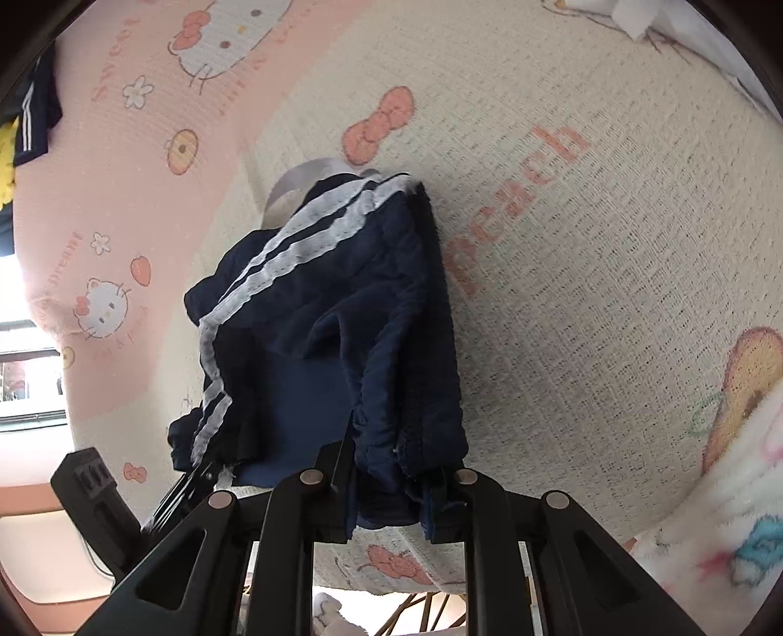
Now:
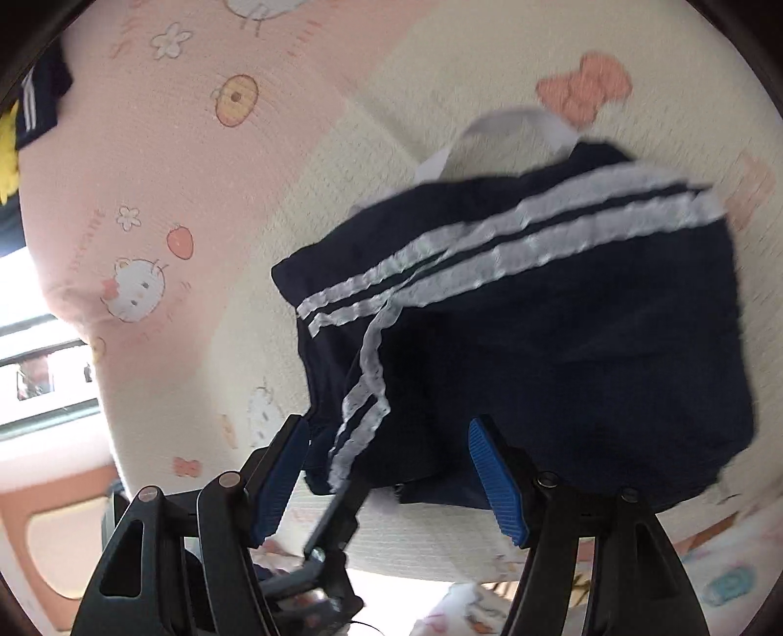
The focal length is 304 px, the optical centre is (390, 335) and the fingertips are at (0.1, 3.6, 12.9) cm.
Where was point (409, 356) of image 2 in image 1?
[245, 361]
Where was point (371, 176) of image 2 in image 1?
[243, 226]
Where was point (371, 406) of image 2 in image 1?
[221, 399]
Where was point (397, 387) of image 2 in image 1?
[233, 384]
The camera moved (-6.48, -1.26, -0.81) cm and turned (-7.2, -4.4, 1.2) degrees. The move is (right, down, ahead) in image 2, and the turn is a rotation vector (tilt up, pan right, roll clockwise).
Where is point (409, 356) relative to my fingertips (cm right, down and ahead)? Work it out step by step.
In image 1: (245, 361)
Lens distortion: small
With the camera's turn undone = (245, 361) rotated by (7.2, 4.4, -1.2) degrees = (273, 325)
Shift in x = 273 - 409 = -136 px
Pixels from centre = 273 - 390 = -117 px
Depth = (focal length × move right - pixels from centre × move ahead) / shift = (304 × (-6.48) - (-117) × (-0.81)) / (-136) = (-1969.92 - 94.77) / (-136) = -2064.69 / (-136) = 15.2 cm
Right of the camera = (x - centre x) × depth / focal length = (409 - 390) × 15.2 / 304 = 1.0 cm
Down from the camera = (y - centre y) × depth / focal length = (356 - 335) × 15.2 / 304 = 1.1 cm
From the fingertips = (right, down, depth) - fingertips = (1.0, 1.1, 15.2) - (0.1, 3.6, 12.9) = (0.9, -2.5, 2.3) cm
Between the fingers? no
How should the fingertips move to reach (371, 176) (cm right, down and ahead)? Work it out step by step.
In image 1: (243, 226)
Lens distortion: too large to triangulate
Estimated depth ≈ 17.8 cm
Right of the camera ≈ -1.3 cm
Down from the camera ≈ -10.4 cm
From the fingertips = (right, down, depth) - fingertips = (-1.3, -10.4, 17.8) - (0.1, 3.6, 12.9) = (-1.4, -14.0, 4.9) cm
Between the fingers? no
